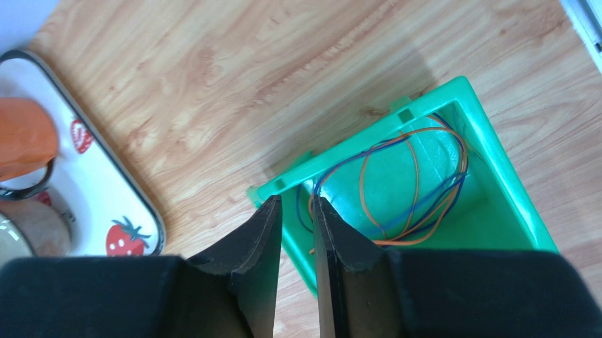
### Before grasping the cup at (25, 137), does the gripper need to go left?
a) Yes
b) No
a)

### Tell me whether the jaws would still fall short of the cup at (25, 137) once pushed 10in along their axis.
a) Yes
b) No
b)

